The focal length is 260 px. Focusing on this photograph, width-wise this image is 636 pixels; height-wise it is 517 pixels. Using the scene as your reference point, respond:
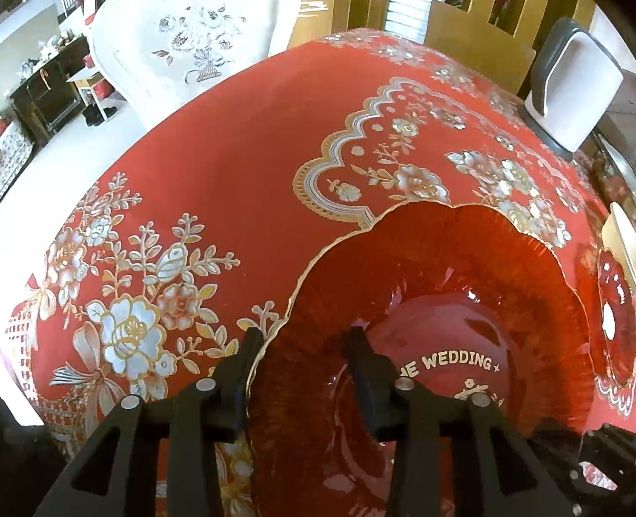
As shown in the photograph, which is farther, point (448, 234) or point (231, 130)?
point (231, 130)

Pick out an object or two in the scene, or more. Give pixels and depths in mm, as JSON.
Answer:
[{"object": "table", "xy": [240, 128], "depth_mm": 206}, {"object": "big red plate", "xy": [444, 260], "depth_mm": 137}]

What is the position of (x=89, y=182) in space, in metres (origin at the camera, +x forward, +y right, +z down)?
(1.133, -1.425, -0.502)

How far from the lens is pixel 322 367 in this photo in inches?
4.51

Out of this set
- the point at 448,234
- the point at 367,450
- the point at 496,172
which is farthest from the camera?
the point at 496,172

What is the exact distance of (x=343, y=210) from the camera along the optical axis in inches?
6.77

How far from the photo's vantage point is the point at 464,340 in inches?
5.33

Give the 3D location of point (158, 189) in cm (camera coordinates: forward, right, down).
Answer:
(17.1, -12.2, -5.5)

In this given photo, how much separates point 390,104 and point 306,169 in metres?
0.146

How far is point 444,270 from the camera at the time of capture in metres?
0.141

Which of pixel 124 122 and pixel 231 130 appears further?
pixel 124 122

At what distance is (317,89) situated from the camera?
245 mm

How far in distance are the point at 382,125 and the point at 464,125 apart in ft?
0.389

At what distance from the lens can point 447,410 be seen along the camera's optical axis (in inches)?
2.64

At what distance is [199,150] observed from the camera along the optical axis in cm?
19.1

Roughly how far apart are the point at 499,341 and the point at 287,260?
148 millimetres

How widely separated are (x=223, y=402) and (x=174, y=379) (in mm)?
69

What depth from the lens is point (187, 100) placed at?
1.653ft
